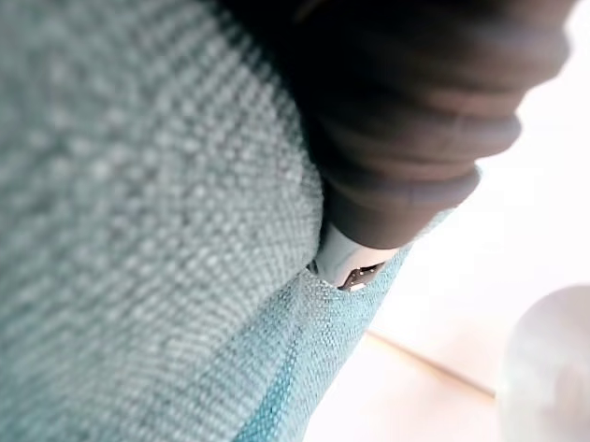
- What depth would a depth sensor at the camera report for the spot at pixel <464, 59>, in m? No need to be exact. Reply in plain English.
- Relative to the camera, the spot at pixel <464, 59> sits at a depth of 0.05m.
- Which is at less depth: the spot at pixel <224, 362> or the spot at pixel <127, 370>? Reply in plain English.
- Looking at the spot at pixel <224, 362> and the spot at pixel <127, 370>, the camera sits closer to the spot at pixel <127, 370>.
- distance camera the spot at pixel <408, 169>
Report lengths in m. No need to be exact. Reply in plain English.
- Looking through the camera, the spot at pixel <408, 169> is about 0.06m away.
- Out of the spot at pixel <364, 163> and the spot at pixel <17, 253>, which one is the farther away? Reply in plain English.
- Of the spot at pixel <364, 163> and the spot at pixel <17, 253>, the more distant from the viewpoint is the spot at pixel <364, 163>.
